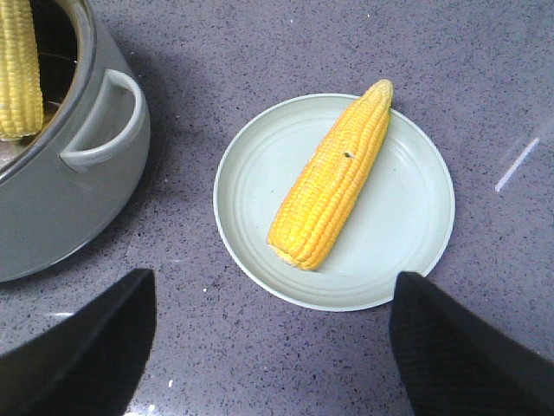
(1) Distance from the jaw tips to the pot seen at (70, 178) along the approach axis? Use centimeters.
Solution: roughly 16.9cm
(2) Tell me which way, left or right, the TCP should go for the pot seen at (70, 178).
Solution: left
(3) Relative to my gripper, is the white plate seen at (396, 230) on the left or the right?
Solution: right
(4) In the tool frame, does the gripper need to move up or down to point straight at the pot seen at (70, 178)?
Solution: down
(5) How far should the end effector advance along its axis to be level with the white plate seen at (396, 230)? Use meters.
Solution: roughly 0.221m
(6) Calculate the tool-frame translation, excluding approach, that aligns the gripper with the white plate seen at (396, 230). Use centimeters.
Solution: right 10.1cm, down 8.4cm
